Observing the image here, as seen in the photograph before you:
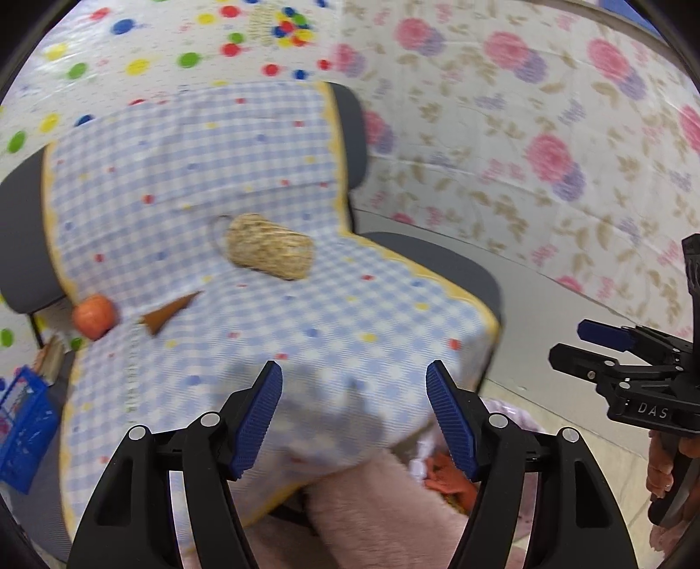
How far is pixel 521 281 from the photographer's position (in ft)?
1.914

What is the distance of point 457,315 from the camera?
32.1 centimetres

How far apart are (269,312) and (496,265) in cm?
56.3

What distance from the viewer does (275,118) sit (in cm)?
40.2

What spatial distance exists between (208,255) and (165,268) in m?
0.081

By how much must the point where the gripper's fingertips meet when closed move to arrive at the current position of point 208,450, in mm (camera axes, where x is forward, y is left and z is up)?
(-73, 39, -7)

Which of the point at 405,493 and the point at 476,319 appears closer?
the point at 405,493

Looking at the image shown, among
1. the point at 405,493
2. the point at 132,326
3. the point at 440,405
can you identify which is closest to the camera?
the point at 440,405

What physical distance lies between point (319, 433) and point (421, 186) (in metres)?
0.656

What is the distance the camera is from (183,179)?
1.115 ft

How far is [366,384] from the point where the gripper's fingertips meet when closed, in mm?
122

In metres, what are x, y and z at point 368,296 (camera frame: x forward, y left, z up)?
(0.361, -0.022, 0.003)

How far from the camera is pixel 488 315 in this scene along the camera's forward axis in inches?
12.89

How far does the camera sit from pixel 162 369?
0.232m

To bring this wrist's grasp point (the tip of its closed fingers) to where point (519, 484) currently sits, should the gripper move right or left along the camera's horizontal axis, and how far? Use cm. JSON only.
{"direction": "right", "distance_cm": 4.1}

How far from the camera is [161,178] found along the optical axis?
314 millimetres

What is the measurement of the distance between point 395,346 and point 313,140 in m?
0.412

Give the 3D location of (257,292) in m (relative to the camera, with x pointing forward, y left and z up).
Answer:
(0.367, 0.135, 0.009)

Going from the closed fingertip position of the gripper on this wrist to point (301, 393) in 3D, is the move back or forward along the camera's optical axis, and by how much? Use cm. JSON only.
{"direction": "forward", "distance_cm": 9.6}

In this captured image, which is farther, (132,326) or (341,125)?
(341,125)

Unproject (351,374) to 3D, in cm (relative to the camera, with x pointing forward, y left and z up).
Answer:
(25.0, 0.0, -7.2)

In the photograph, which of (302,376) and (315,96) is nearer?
(302,376)

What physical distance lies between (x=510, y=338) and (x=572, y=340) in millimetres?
191

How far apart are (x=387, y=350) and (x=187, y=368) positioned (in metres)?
0.210

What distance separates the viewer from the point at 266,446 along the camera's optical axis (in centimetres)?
17.9

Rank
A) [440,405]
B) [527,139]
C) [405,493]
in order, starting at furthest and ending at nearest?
[527,139], [405,493], [440,405]

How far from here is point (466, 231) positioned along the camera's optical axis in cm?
63.9
